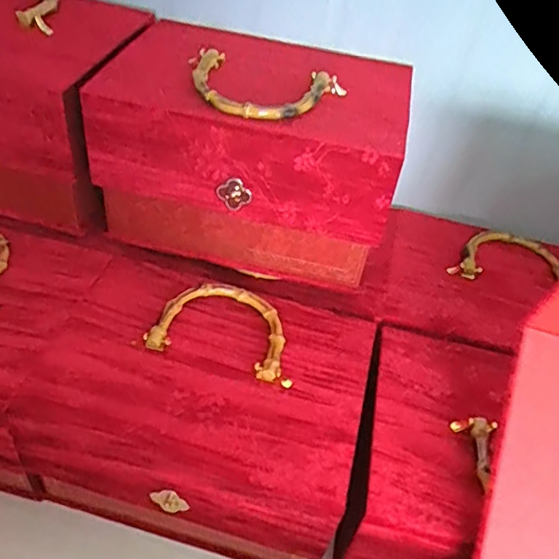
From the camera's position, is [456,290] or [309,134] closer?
[309,134]

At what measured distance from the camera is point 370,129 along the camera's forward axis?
528 mm

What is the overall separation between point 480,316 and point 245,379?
0.285 metres

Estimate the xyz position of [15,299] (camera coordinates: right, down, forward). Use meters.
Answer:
(-0.264, 0.020, 0.556)

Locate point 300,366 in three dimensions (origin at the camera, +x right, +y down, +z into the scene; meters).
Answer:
(0.021, 0.085, 0.547)

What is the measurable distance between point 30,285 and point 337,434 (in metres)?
0.345

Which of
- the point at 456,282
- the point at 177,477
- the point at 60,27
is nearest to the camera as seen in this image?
the point at 177,477

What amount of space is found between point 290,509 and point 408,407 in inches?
5.84

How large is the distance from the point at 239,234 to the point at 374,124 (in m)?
0.176

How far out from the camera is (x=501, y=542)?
0.423 m

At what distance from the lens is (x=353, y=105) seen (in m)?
0.558

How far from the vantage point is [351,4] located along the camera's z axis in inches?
24.96

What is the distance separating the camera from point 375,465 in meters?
0.478

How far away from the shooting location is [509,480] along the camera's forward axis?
433mm

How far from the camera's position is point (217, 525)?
51.2 centimetres

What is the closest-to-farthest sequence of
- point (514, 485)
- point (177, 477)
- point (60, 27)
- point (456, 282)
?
point (514, 485) < point (177, 477) < point (60, 27) < point (456, 282)

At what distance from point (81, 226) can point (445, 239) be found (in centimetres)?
45.0

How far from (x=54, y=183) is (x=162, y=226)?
124 mm

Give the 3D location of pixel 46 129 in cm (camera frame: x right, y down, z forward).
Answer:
(-22.6, -14.5, 53.8)

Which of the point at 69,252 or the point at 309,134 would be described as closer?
the point at 309,134

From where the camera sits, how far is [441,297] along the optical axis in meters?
0.646

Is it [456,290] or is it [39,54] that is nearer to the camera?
[39,54]

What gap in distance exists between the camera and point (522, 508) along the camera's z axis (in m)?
0.428
